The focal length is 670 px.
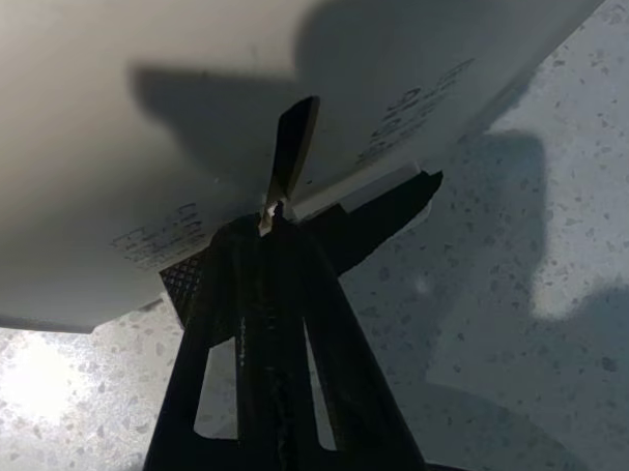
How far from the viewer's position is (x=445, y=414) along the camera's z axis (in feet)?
0.751

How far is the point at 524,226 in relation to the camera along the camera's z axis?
0.240 meters

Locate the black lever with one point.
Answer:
[291,149]

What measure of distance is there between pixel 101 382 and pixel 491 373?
5.15 inches

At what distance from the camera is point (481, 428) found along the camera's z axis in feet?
0.756

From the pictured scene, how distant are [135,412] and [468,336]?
115 mm

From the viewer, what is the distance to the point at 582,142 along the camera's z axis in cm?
24.6

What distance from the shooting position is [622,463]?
0.236 metres

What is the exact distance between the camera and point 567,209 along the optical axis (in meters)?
0.242

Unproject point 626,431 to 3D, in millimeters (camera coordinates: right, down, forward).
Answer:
(103, 66, 238)

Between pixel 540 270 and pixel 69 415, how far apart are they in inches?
6.51

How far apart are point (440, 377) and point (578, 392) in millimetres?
47

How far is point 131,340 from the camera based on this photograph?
0.700ft

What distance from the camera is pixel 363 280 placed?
23.1 cm

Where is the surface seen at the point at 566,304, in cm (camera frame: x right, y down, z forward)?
(8.3, 2.4, 23.9)
